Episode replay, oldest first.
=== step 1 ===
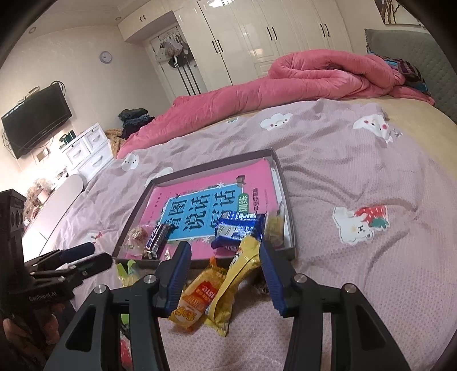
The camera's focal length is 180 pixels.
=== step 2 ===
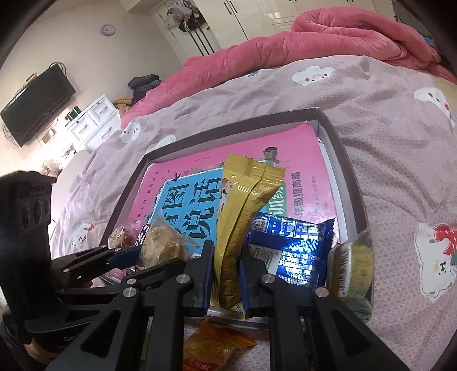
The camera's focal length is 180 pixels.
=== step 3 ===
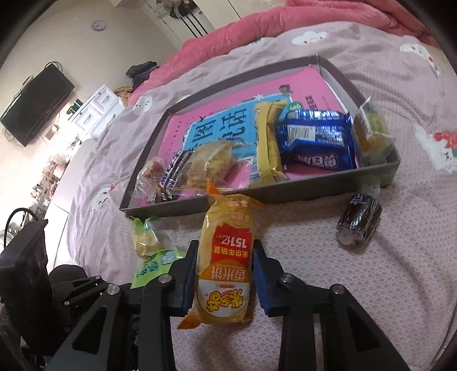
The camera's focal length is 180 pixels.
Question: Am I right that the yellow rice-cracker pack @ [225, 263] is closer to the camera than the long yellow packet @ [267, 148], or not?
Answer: Yes.

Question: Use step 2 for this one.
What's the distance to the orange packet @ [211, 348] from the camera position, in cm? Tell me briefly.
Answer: It's about 8.0 cm away.

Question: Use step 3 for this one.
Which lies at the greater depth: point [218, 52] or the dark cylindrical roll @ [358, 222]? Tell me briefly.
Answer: Point [218, 52].

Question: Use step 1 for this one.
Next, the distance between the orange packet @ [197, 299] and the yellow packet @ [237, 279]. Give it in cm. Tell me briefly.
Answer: Around 5.3 cm, point to point.

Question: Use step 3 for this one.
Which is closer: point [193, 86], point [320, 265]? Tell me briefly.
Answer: point [320, 265]

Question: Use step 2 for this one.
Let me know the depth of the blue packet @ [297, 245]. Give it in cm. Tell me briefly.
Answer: About 10.9 cm from the camera.

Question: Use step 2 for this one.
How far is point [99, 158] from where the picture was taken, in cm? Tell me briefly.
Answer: Somewhere near 47.6 cm.

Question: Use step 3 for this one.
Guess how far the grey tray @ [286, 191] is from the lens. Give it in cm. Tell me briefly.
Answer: Somewhere near 12.0 cm.

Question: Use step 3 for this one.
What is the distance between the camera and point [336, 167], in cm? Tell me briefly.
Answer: That's 11.8 cm.

